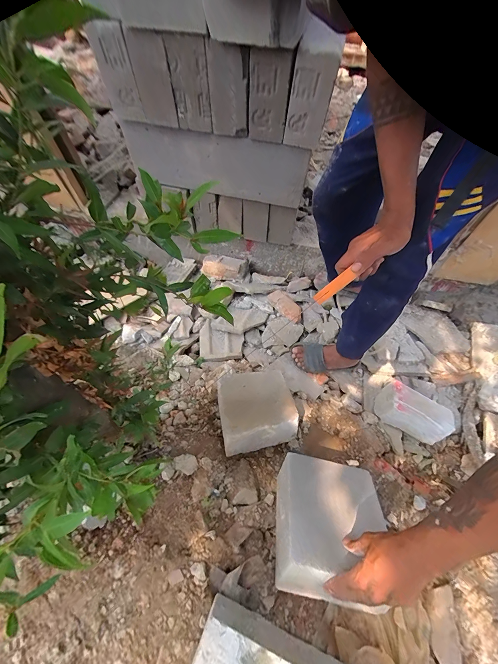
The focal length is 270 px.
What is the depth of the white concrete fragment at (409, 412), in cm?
82.9
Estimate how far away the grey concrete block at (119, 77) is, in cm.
69.4
